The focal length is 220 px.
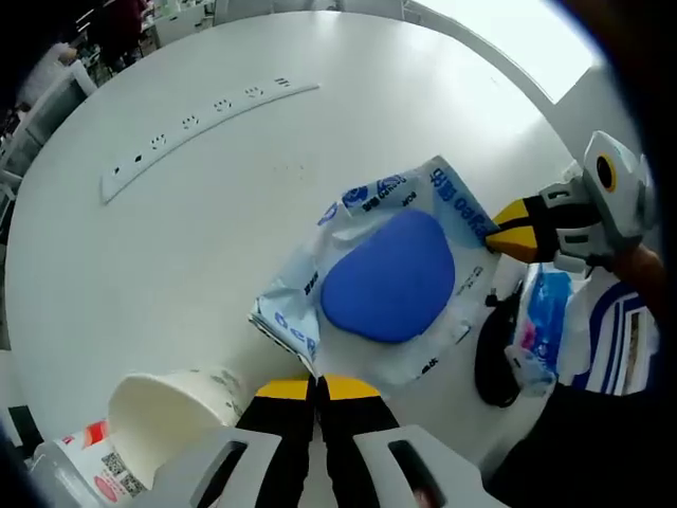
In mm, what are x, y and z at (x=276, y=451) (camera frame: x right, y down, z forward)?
(-14, 51, 47)

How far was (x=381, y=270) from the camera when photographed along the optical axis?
0.149 m

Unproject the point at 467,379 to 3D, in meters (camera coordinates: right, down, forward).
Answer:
(0.129, 0.101, 0.160)

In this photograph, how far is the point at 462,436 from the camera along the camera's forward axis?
14.6 cm

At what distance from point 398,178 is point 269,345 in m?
0.159

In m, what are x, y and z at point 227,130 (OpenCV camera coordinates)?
(-0.106, -0.149, 0.191)

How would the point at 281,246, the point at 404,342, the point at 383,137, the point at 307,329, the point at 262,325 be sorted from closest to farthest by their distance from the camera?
the point at 262,325 < the point at 307,329 < the point at 404,342 < the point at 281,246 < the point at 383,137

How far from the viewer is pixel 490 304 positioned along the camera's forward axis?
17.4cm

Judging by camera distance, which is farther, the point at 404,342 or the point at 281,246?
the point at 281,246

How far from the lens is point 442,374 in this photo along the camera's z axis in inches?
6.26

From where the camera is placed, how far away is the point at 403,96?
23.7 centimetres

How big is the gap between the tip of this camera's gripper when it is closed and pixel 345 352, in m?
0.026

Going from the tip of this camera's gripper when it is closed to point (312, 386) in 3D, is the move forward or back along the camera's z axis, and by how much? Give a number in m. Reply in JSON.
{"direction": "back", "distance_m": 0.026}

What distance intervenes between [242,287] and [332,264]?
6.9cm

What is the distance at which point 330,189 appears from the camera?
7.26 inches

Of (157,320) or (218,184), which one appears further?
(218,184)

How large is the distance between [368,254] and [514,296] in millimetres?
161

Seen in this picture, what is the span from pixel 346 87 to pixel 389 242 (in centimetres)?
23.7

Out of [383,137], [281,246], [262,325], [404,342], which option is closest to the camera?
[262,325]

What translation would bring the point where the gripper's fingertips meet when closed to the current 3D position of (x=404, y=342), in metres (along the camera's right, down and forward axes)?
(0.058, 0.001, 0.023)

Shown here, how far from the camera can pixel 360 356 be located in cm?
14.5

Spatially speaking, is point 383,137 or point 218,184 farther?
point 383,137

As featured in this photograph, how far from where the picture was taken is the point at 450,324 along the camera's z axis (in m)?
0.153

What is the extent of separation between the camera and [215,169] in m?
0.179

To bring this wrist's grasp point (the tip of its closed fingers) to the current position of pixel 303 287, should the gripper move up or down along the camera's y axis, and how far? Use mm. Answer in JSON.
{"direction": "up", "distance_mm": 40}

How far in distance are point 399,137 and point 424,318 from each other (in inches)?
7.66

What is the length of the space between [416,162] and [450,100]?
0.722 ft
